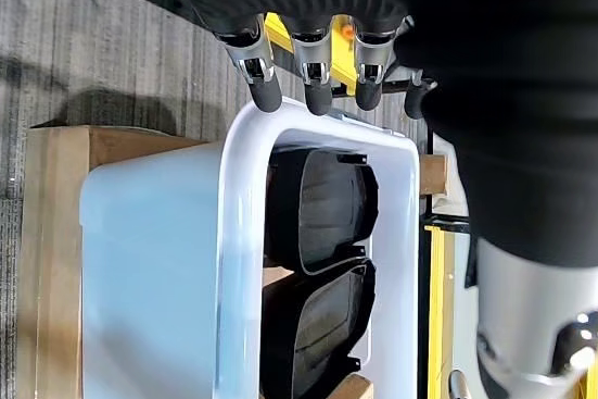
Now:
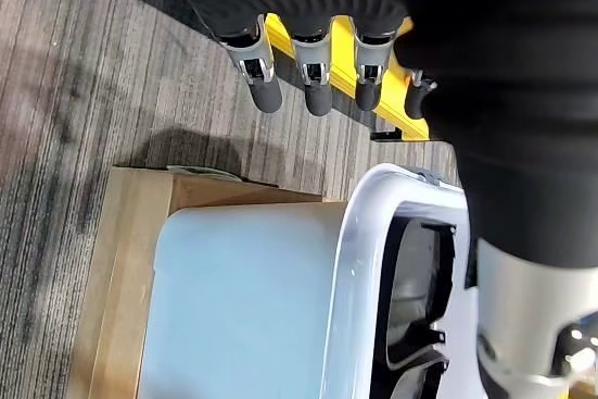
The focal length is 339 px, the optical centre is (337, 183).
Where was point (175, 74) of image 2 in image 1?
[87, 28]
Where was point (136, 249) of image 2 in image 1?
[62, 207]
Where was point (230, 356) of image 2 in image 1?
[154, 287]
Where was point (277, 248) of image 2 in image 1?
[184, 185]
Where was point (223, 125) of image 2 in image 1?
[149, 83]
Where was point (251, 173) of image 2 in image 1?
[188, 132]
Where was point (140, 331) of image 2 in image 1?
[75, 282]
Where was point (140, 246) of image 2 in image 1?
[65, 203]
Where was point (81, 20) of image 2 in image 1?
out of view
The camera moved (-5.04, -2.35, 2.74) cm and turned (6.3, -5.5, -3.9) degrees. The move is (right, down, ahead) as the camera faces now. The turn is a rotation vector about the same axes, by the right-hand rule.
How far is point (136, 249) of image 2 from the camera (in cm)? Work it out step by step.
Same point in image 1: (62, 207)
Lens distortion: small
Without the rotation = (62, 207) rotated by (-6.3, 5.5, 3.9) degrees = (108, 225)
Shift in x = 108 - 136 = -28 px
Pixels from centre = 108 - 337 = -229 px
Depth = (focal length · move right - pixels from centre · move ahead) / shift = (339 · (-5.04) - (-229) · 2.74) / (-28) = (-1708.56 - (-627.46)) / (-28) = -1081.1 / (-28) = 38.6 cm
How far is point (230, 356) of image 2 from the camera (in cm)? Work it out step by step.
Same point in image 1: (154, 287)
Lens distortion: small
Without the rotation = (154, 287) rotated by (-6.3, 5.5, 3.9) degrees = (180, 312)
Shift in x = 180 - 230 = -50 px
Pixels from centre = 180 - 337 = -157 px
Depth = (focal length · move right - pixels from centre · move ahead) / shift = (339 · (-5.04) - (-157) · 2.74) / (-50) = (-1708.56 - (-430.18)) / (-50) = -1278.38 / (-50) = 25.6 cm
